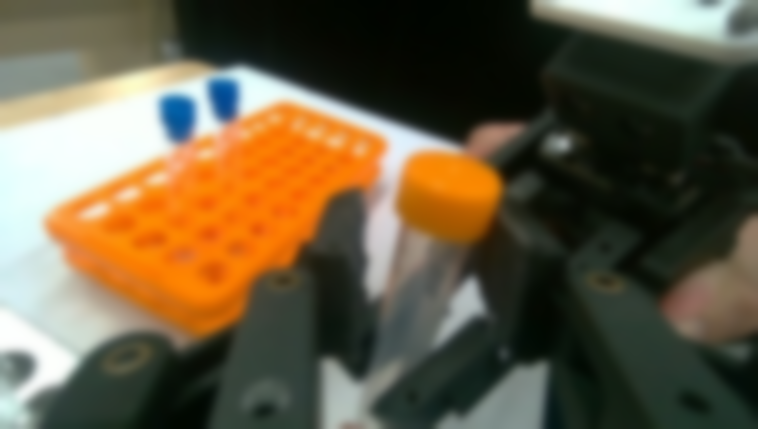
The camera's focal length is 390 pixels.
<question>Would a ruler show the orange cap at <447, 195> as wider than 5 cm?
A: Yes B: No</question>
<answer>B</answer>
